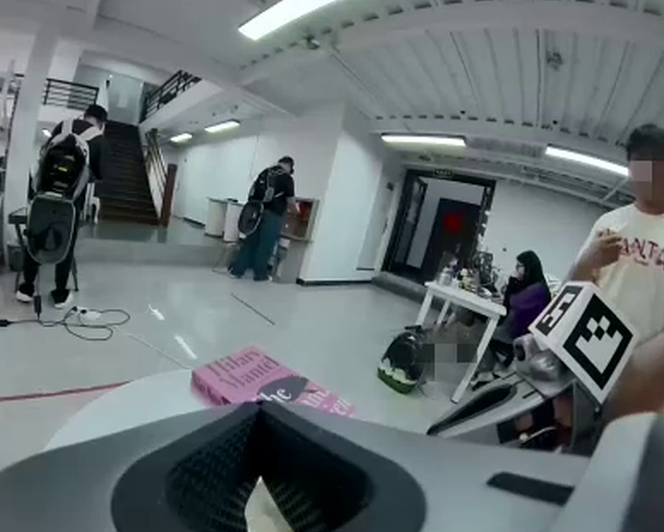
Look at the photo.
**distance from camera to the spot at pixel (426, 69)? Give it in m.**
2.482m.

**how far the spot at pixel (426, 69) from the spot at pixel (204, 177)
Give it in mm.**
4700mm.

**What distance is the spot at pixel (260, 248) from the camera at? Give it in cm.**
321.8cm.

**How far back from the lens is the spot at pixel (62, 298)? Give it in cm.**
121.9cm.

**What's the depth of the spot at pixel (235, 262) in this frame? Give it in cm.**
325.9cm.

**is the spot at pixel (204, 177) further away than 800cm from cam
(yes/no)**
No.

